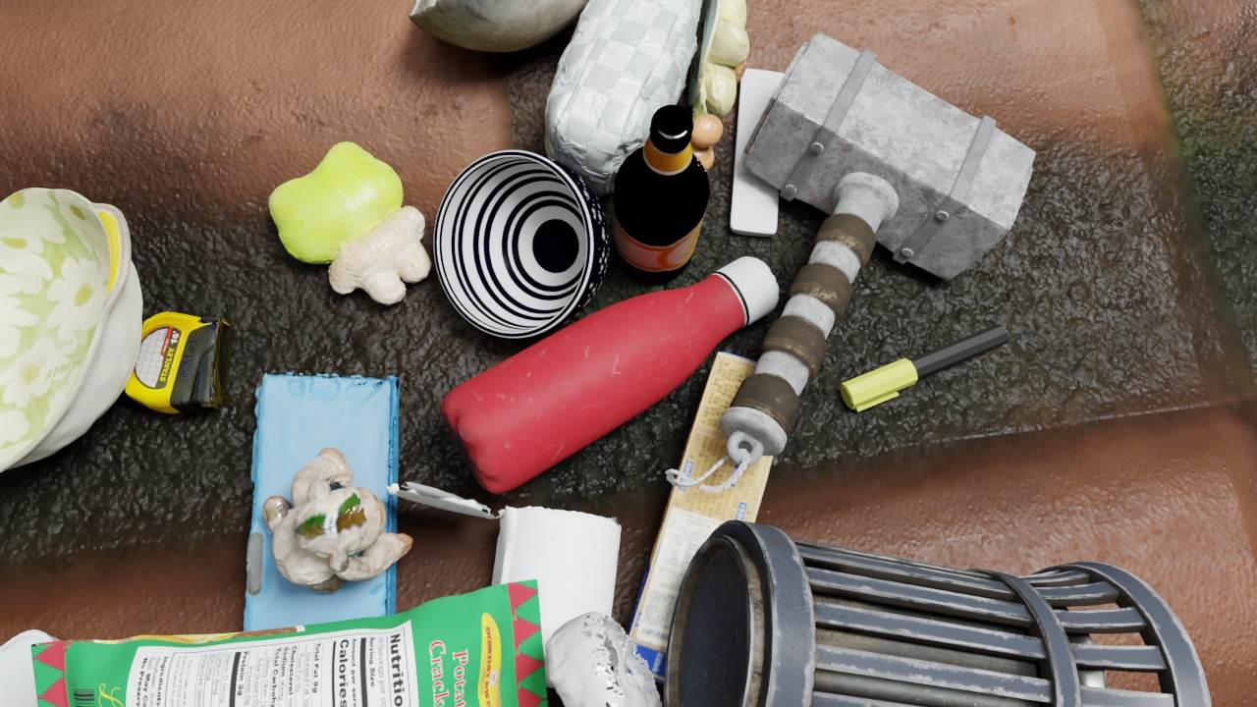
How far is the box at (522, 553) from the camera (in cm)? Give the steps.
Endpoints: (388, 490), (621, 531)
Actual size ~ 14.3 cm
Size in the image = sqrt((621 - 388)**2 + (531 - 490)**2) = 237 px
Focal length ~ 900 px
Distance = focal length * actual size / size in the image = 900 * 14.3 / 237 = 54.3 cm
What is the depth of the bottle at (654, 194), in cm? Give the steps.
Endpoints: (684, 107), (640, 281)
Actual size ~ 11.2 cm
Size in the image = sqrt((684 - 640)**2 + (281 - 107)**2) = 179 px
Distance = focal length * actual size / size in the image = 900 * 11.2 / 179 = 56.3 cm
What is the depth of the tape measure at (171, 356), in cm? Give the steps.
Endpoints: (127, 379), (226, 378)
Actual size ~ 6.5 cm
Size in the image = sqrt((226 - 127)**2 + (379 - 378)**2) = 99 px
Distance = focal length * actual size / size in the image = 900 * 6.5 / 99 = 59.1 cm
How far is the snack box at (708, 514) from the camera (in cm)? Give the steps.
Endpoints: (752, 361), (654, 675)
Actual size ~ 21.1 cm
Size in the image = sqrt((752 - 654)**2 + (675 - 361)**2) = 329 px
Distance = focal length * actual size / size in the image = 900 * 21.1 / 329 = 57.7 cm
